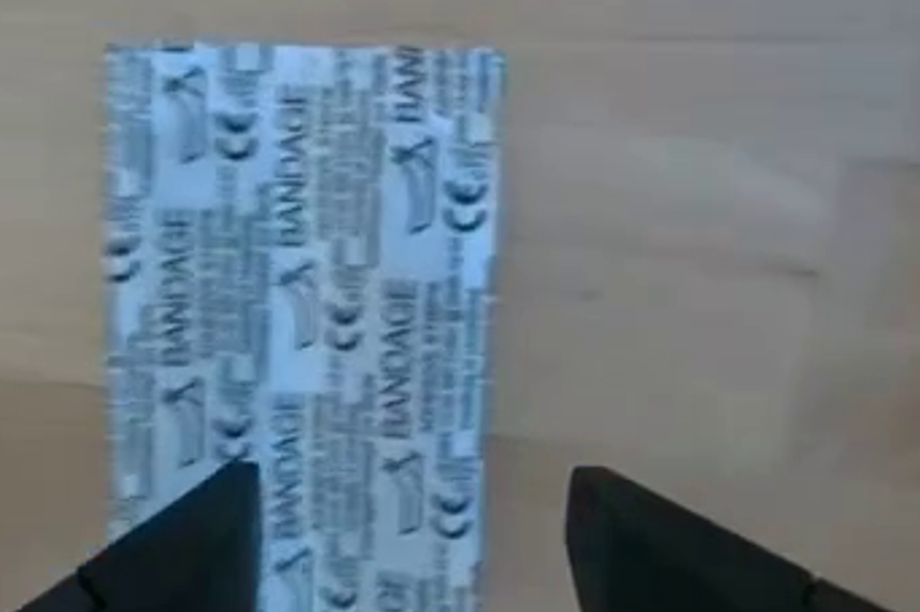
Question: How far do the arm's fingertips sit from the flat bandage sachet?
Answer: It's 0.032 metres.

